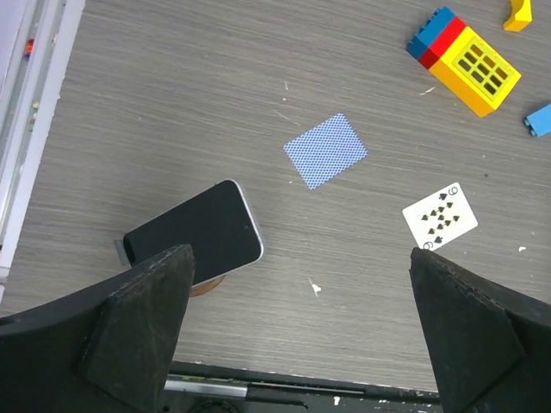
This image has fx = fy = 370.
> For someone standing across from the camera and looking straight back at it, is the card at x=440, y=218 to the left or right of the phone?
Left.
> To push the phone toward the card at x=440, y=218, should I put my hand on the right or left side of the phone, as seen from the camera?
Left.
